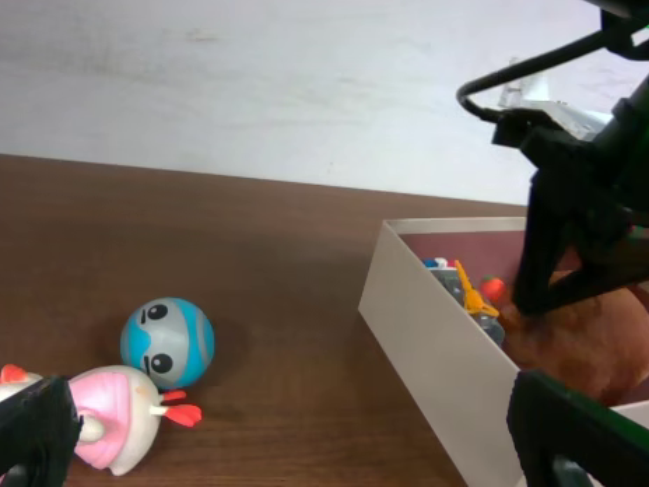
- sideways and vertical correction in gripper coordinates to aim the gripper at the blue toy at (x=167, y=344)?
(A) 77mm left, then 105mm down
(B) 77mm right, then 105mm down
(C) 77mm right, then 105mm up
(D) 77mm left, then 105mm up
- (A) 77mm left, then 105mm down
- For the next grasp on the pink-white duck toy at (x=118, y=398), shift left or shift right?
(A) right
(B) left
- (B) left
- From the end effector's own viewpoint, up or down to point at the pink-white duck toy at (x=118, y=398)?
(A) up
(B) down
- (B) down
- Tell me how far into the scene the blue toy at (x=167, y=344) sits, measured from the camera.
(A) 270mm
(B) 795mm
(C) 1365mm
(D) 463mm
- (A) 270mm
